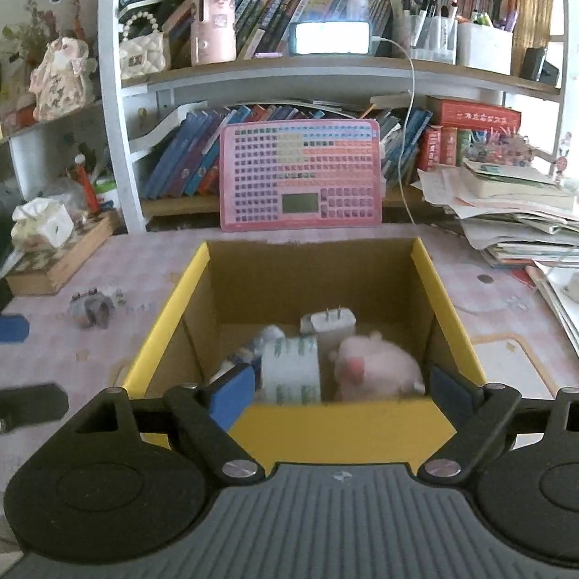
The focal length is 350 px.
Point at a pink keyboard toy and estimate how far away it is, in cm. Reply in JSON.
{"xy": [301, 176], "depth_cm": 63.3}
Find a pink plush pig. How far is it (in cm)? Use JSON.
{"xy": [375, 367], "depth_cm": 26.0}
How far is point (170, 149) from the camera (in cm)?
64.8
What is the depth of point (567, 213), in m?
0.51
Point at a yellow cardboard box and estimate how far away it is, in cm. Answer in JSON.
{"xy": [444, 302], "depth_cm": 27.0}
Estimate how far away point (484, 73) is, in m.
0.53
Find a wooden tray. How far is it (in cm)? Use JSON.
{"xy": [57, 261], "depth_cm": 46.3}
